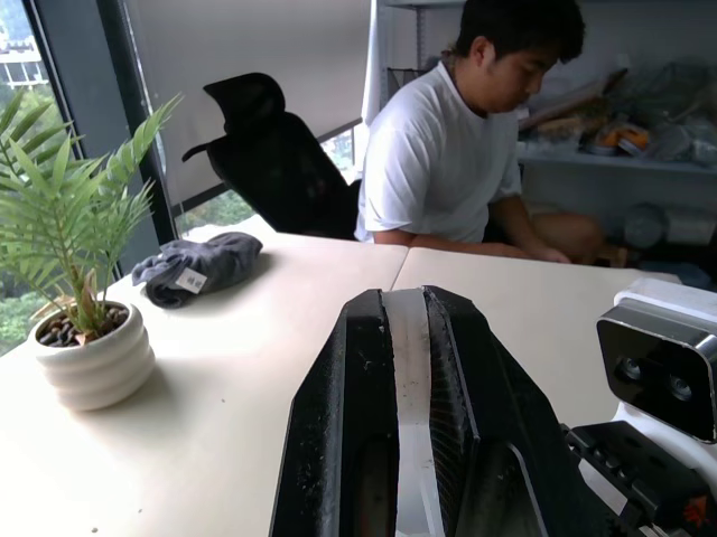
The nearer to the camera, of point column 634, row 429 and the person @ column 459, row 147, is point column 634, row 429.
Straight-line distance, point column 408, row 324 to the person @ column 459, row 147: 37in.
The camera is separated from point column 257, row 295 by 23in.
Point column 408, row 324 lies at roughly 4in from the camera.
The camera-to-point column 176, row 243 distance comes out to 24in.
